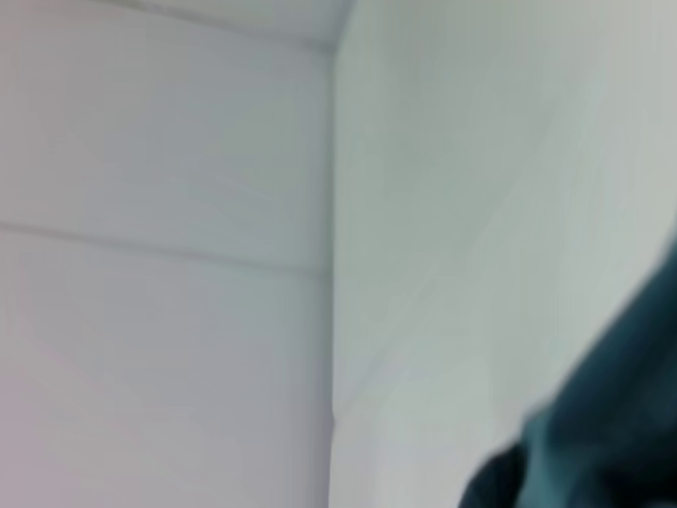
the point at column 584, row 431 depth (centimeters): 31.1
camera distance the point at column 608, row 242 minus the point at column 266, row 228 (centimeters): -70.0
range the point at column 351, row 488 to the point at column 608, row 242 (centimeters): 51.7
